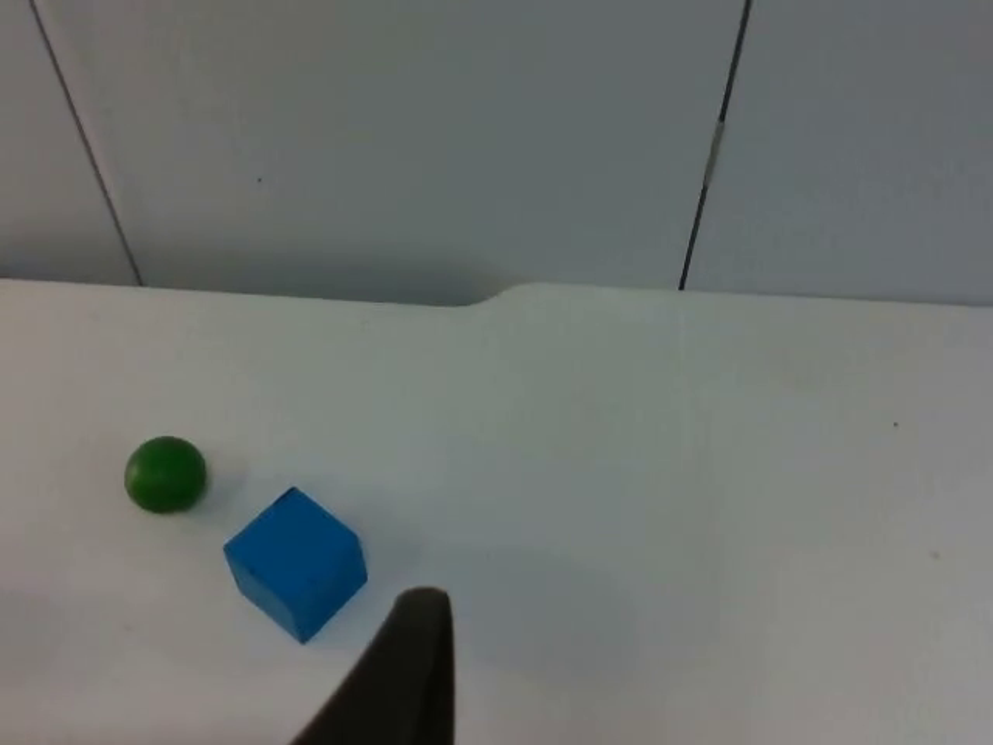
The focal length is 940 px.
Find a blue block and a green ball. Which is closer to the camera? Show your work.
Blue block: pixel (295, 559), depth ≈ 48.2 cm
Green ball: pixel (166, 469), depth ≈ 53.4 cm
Depths: 48.2 < 53.4
Answer: blue block
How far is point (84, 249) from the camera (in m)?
0.708
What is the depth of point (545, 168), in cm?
60.9
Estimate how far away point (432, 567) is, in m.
0.540
